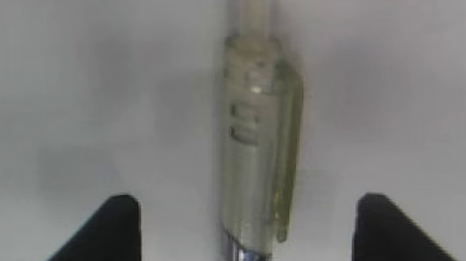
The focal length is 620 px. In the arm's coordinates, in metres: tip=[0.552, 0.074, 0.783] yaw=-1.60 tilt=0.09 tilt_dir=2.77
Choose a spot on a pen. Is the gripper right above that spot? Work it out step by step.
Pen: at (254, 213)
Where the gripper would land: (247, 214)
Offset right in the image ≈ 0.001 m
Offset up in the image ≈ 0.000 m
Image right, in the arm's axes = (cos(yaw), sin(yaw)) = (cos(-1.60), sin(-1.60)) = (-0.029, -1.000)
Image up, in the arm's axes = (-sin(yaw), cos(yaw)) = (1.000, -0.029)
Move = offset right × image right + offset up × image up = 0.001 × (-0.029, -1.000) + 0.000 × (1.000, -0.029) = (0.000, -0.001) m
New position = tip + move = (0.552, 0.074) + (0.000, -0.001) = (0.552, 0.073) m
Distance to move = √(0.000² + (-0.001)²) = 0.001 m
Lined up (within 0.02 m)? 0.001 < 0.02, so yes
